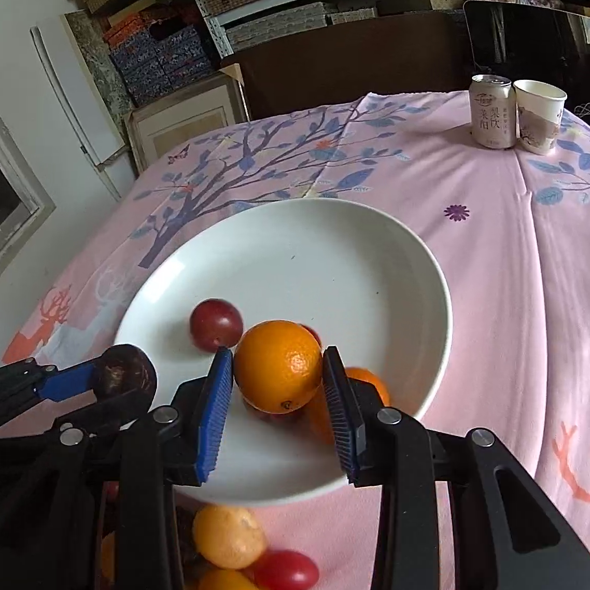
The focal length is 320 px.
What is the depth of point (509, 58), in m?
0.630
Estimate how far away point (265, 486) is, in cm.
14.6
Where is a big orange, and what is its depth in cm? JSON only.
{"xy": [277, 360], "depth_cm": 11.3}
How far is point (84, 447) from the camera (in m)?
0.061
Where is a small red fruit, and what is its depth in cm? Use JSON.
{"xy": [214, 320], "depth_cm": 21.9}
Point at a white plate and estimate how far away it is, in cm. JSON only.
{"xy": [341, 269], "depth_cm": 25.9}
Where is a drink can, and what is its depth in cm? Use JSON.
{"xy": [490, 93], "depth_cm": 27.4}
